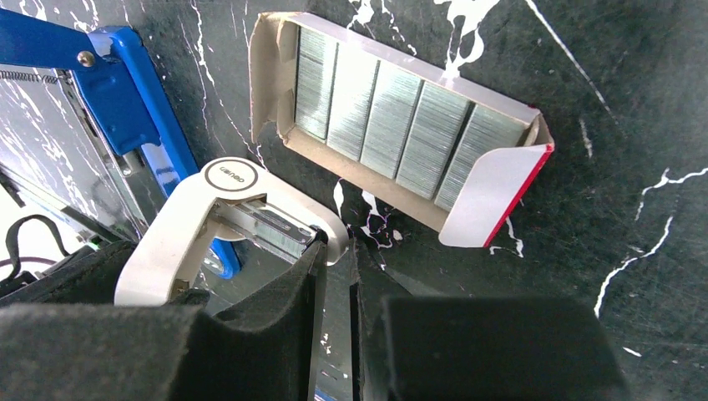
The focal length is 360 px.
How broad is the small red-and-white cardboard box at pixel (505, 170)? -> 4.1 cm
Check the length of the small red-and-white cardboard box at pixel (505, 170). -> 7.9 cm
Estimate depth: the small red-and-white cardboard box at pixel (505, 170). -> 7.8 cm
